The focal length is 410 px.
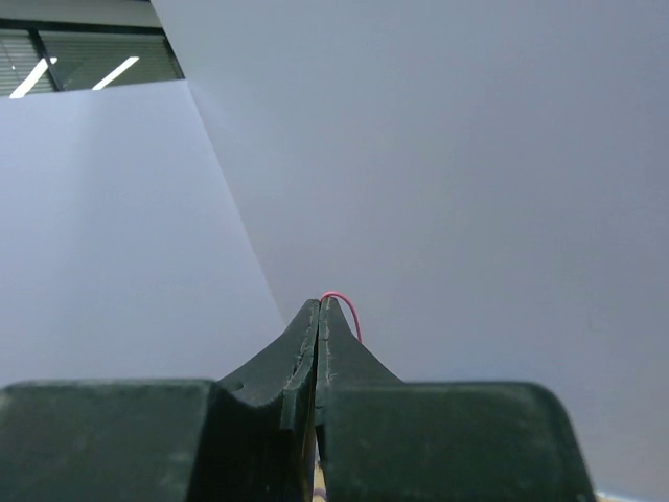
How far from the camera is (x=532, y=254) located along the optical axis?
591 mm

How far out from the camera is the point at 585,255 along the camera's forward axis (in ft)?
1.81

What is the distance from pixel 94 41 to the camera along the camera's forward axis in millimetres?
3356

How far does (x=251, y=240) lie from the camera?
92.8cm

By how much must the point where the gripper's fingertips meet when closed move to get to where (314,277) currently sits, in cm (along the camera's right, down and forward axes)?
(-4.2, 3.0, 71.8)

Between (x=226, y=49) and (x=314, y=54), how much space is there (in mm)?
194

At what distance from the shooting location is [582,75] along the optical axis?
46.1cm

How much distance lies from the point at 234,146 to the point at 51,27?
344.0cm

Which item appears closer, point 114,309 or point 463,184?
point 463,184

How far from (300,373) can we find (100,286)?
0.73 m

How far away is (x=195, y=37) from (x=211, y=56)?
1.83 inches

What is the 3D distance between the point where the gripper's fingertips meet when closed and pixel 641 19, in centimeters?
48.4

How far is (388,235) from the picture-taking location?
71.5 cm

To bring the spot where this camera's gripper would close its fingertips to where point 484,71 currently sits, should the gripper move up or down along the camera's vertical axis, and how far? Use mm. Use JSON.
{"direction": "up", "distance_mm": 248}

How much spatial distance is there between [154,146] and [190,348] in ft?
1.30

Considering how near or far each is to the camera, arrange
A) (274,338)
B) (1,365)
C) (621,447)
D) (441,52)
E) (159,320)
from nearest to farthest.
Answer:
(441,52) → (1,365) → (621,447) → (159,320) → (274,338)

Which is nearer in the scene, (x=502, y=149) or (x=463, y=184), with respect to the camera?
(x=502, y=149)

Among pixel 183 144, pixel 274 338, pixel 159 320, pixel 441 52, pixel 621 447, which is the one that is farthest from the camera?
pixel 274 338

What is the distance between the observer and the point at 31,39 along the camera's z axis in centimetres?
320.5

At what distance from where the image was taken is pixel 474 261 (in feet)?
2.12

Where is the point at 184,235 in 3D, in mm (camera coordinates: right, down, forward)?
(-302, -36, 818)

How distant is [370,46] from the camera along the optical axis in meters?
0.58

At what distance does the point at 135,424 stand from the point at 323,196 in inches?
28.82

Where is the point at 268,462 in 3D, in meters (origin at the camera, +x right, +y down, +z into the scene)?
(-0.009, 0.028, 0.055)

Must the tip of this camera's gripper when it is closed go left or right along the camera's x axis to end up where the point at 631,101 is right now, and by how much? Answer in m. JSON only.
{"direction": "right", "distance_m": 0.328}

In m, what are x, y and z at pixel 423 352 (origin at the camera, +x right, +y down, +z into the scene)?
(0.167, 0.189, 0.789)

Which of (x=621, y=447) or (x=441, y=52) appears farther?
(x=621, y=447)
